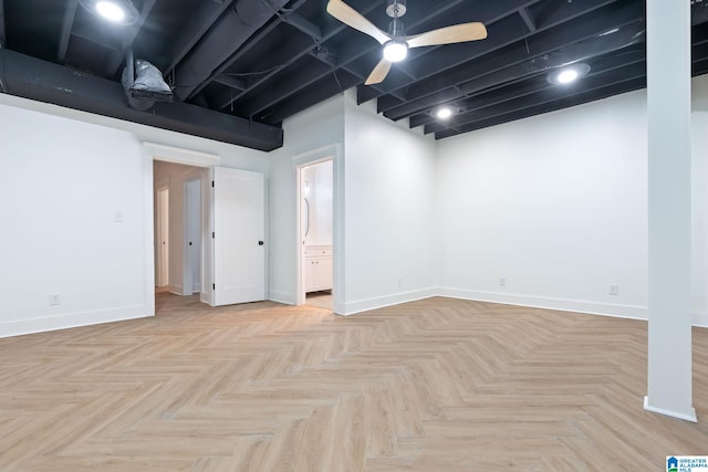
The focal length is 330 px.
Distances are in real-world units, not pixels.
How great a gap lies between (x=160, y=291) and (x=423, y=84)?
568 cm

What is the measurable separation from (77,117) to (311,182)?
3.30 m

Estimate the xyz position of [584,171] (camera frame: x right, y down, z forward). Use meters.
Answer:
(2.97, -0.83, 4.24)

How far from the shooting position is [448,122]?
494 centimetres

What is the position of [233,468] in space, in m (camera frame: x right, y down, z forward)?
(-0.50, 0.96, 1.36)

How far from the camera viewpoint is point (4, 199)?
3197mm

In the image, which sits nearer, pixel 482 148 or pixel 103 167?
pixel 103 167

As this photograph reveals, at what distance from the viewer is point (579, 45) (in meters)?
3.06

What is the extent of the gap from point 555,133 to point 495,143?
802mm

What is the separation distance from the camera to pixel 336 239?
417cm

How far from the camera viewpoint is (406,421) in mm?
1713

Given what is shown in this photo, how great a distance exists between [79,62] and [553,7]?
455cm

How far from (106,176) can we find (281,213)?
216 centimetres

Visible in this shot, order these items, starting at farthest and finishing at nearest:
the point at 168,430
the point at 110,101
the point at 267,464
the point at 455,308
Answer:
the point at 455,308, the point at 110,101, the point at 168,430, the point at 267,464

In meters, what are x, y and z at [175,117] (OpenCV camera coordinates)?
(-2.12, -1.40, 3.90)

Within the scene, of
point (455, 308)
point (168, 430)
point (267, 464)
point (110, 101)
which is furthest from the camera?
point (455, 308)

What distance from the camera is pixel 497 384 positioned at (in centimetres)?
215

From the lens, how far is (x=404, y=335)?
10.7ft

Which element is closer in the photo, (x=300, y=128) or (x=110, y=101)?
(x=110, y=101)

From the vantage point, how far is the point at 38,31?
294cm

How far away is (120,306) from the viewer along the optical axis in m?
3.86

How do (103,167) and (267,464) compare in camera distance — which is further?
(103,167)

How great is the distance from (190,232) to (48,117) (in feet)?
8.96
